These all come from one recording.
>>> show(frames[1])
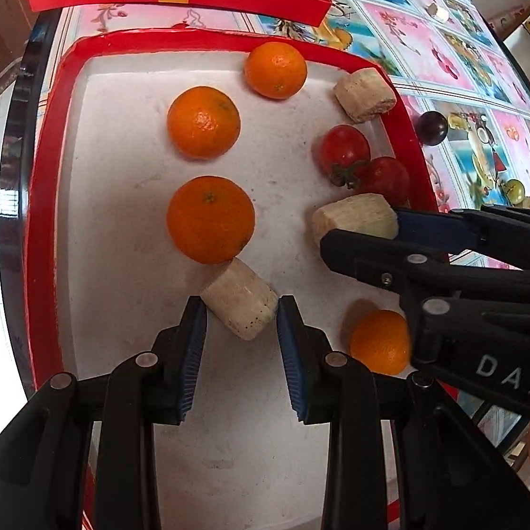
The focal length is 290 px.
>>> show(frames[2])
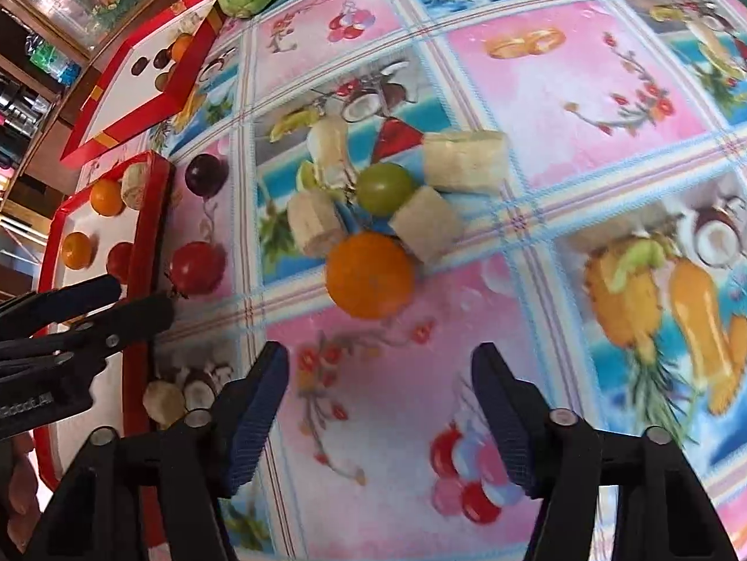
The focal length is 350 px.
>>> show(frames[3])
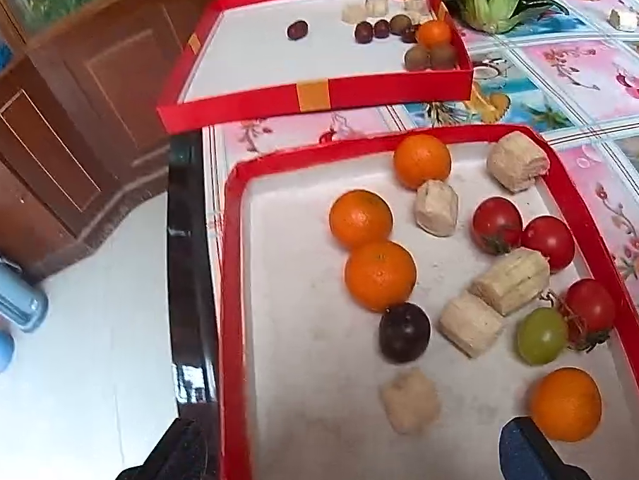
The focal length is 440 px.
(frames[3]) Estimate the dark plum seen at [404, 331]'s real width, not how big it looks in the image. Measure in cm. Roughly 2.5cm.
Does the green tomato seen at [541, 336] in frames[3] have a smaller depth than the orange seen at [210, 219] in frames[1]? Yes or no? No.
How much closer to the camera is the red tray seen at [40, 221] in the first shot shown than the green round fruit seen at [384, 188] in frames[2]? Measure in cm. 5.3cm.
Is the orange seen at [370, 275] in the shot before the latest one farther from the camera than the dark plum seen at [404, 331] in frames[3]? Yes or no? No.
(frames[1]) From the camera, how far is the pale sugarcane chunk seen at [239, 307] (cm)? Roughly 10.9cm.
